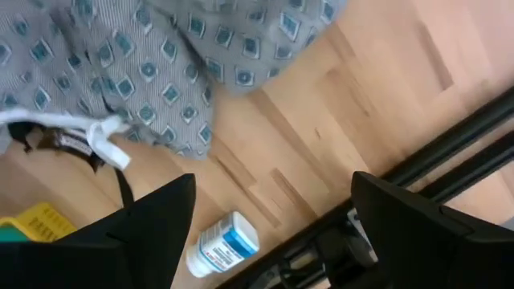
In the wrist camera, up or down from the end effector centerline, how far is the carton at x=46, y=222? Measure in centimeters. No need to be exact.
down by 13cm
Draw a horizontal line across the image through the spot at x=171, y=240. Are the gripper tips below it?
no
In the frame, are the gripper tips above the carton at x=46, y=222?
yes
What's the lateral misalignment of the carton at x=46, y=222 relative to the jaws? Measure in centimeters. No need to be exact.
left by 24cm
